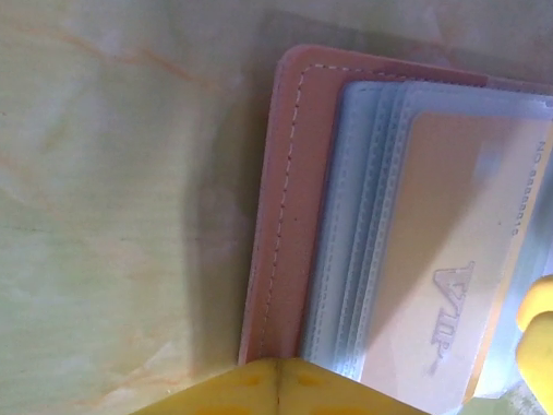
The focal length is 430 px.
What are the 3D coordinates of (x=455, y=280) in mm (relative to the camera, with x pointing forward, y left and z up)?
(108, -45, -18)

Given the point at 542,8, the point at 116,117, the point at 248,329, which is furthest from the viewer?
the point at 542,8

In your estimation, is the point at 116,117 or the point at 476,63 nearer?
the point at 116,117

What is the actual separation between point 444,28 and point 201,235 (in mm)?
69

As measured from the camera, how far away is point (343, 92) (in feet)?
0.257

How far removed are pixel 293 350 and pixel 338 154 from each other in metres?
0.043

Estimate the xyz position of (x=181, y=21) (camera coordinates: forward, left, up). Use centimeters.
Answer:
(6.5, 1.4, 2.8)

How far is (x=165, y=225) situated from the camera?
0.073 metres

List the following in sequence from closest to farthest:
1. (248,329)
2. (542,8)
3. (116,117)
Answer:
(116,117) → (248,329) → (542,8)

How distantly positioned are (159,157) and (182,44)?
0.058ft

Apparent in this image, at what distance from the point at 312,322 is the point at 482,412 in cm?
13.0

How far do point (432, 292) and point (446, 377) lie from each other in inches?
1.32

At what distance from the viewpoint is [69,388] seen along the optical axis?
0.237 ft

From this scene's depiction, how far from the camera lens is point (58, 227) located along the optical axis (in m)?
0.064

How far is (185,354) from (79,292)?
26mm

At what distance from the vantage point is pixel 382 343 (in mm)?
100

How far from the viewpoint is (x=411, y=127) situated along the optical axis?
84mm

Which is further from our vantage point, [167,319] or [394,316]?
[394,316]

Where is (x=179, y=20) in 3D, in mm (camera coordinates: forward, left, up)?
(64, 15, 28)

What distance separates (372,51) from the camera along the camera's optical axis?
8.6 cm

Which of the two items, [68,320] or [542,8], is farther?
[542,8]

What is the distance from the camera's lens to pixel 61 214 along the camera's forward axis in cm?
6.3

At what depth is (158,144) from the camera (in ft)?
0.224
